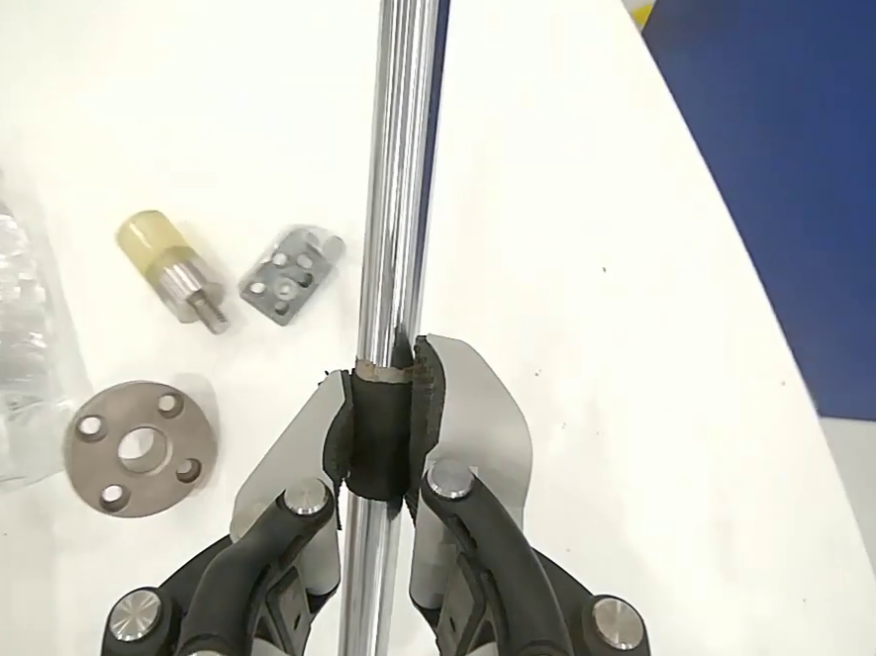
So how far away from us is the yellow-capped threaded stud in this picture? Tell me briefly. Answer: 8.0 inches.
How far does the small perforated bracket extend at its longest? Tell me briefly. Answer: Approximately 1.9 inches.
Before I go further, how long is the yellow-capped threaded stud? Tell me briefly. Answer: Maybe 2.5 inches.
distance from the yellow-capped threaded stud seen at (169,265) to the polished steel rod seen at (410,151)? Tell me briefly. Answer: Straight line: 5.5 inches.
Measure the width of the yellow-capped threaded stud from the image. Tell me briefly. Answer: Just about 0.9 inches.
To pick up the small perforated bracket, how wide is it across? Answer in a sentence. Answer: I'd estimate 1.0 inches.
